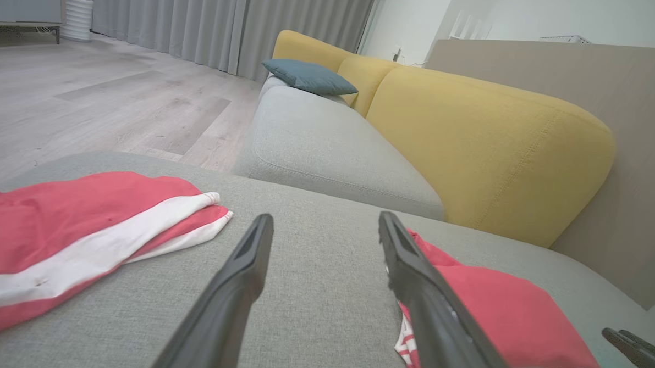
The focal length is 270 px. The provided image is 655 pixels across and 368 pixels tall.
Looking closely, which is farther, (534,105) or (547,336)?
(534,105)

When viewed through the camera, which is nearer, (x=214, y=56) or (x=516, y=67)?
(x=516, y=67)

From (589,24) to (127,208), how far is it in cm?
168.4

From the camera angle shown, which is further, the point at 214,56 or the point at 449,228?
the point at 214,56

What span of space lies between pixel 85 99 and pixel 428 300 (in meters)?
1.879

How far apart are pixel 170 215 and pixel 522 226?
80.3 cm

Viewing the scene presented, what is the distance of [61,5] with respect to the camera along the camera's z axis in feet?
6.652

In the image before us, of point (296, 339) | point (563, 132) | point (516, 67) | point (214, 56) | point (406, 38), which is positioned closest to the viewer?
point (296, 339)

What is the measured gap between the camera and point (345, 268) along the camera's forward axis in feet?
0.949

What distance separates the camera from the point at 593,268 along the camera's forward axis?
671mm

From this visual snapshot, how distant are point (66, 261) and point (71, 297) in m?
0.029

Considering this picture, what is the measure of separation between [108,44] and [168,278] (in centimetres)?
353.2

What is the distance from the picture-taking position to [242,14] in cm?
313.1

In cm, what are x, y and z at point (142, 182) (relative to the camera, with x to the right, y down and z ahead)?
(-19.2, -0.2, 27.3)

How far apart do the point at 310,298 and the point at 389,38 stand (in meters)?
2.727

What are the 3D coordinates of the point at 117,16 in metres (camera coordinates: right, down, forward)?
(-2.352, -1.882, 2.952)

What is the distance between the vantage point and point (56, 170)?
1.027ft

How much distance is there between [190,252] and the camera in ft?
0.802

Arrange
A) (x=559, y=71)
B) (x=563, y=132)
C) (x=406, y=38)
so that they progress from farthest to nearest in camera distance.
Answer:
(x=406, y=38) → (x=559, y=71) → (x=563, y=132)

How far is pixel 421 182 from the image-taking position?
788 mm

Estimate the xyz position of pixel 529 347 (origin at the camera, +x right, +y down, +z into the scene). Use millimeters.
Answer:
(173, 140, 217)

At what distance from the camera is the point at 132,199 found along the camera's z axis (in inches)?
9.76

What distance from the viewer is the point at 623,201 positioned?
65.1 centimetres
